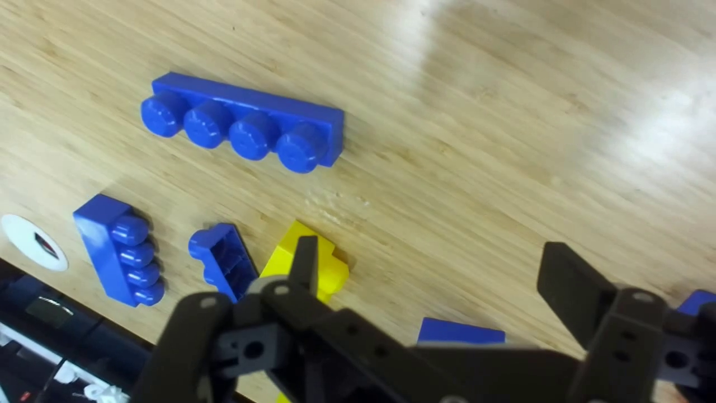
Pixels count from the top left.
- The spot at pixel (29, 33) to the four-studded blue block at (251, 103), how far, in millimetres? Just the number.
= 199
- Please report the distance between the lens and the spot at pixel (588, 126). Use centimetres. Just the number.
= 21.0
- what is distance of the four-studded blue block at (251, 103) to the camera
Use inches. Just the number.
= 10.0
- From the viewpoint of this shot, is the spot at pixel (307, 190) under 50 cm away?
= Yes
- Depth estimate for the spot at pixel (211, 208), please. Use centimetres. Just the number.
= 35.7
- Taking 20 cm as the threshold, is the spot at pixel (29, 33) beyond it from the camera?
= Yes
